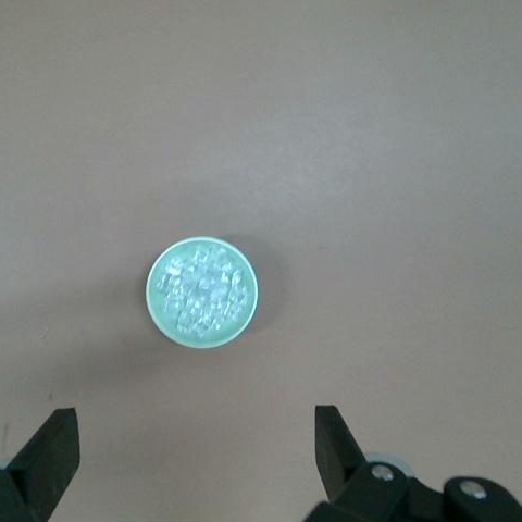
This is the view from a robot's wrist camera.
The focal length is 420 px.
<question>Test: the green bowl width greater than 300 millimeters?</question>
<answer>Nope</answer>
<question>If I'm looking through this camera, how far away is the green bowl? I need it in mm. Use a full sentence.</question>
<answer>The camera sees the green bowl at a depth of 522 millimeters.</answer>
